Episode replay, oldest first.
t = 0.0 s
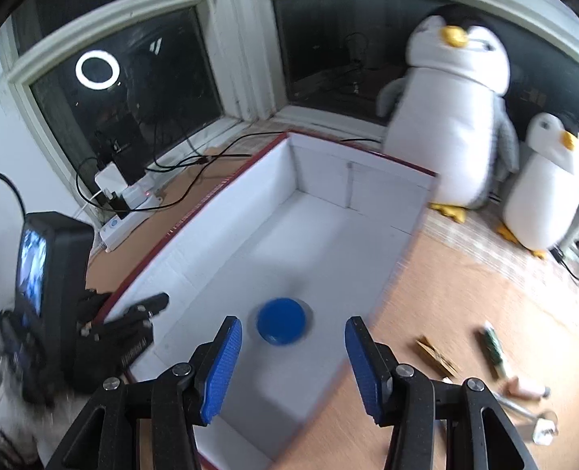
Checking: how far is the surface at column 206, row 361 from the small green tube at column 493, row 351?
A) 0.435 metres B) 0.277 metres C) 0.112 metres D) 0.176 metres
B)
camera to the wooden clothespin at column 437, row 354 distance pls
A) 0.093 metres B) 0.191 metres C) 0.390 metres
B)
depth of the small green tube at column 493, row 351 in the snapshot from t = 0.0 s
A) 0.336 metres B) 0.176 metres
B)
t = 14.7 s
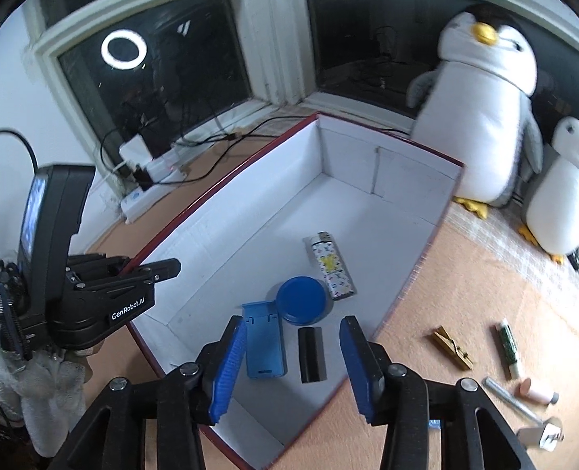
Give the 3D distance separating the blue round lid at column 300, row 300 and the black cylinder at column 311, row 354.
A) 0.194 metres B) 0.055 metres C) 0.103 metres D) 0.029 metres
B)
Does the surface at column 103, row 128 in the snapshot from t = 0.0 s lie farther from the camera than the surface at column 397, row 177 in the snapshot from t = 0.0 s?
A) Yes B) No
A)
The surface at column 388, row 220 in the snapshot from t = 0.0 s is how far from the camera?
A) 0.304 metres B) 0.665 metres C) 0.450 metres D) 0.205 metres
A)
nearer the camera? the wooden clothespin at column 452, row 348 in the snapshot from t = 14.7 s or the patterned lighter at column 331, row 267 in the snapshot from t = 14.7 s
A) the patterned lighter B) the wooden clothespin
B)
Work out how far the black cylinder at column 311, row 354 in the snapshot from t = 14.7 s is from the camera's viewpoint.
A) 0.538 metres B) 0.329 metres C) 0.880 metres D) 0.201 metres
D)
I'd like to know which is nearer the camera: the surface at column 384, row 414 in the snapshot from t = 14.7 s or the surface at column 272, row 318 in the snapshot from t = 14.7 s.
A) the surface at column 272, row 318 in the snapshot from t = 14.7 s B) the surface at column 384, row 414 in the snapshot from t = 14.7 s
B)
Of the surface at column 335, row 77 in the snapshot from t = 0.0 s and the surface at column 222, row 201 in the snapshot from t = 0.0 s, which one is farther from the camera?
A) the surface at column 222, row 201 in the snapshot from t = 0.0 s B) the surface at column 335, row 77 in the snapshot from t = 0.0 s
B)
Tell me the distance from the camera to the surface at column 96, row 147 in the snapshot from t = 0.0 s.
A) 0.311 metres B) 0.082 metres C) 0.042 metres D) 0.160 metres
A)
